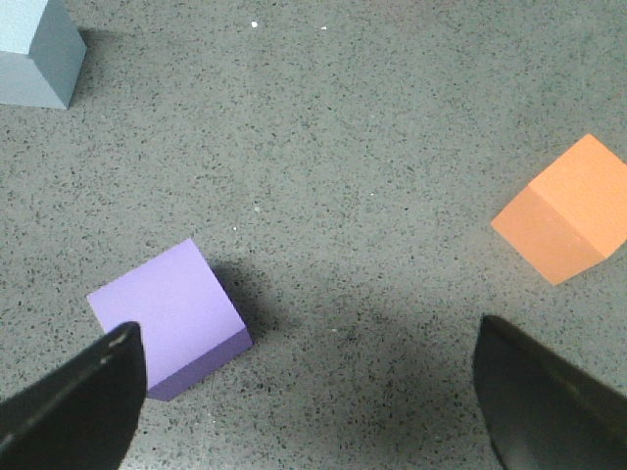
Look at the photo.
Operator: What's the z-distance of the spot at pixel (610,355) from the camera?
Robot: 31.4 centimeters or so.
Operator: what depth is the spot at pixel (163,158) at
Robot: 35.2 centimeters from the camera.
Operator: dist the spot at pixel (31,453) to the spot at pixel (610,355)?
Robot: I get 34.2 centimeters.
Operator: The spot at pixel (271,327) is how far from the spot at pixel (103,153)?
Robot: Just about 17.7 centimeters.
